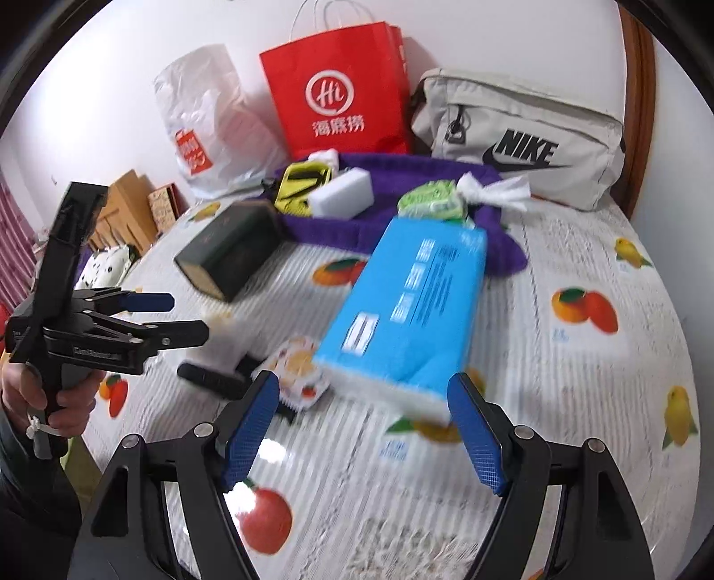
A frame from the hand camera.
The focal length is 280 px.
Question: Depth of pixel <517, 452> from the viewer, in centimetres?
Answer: 6.4

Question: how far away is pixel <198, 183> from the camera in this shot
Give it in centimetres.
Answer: 47.4

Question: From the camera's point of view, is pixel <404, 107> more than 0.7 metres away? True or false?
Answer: False.

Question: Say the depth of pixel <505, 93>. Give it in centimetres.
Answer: 26.6

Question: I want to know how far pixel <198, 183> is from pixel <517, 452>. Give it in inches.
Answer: 25.5

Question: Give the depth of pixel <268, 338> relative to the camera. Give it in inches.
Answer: 9.7

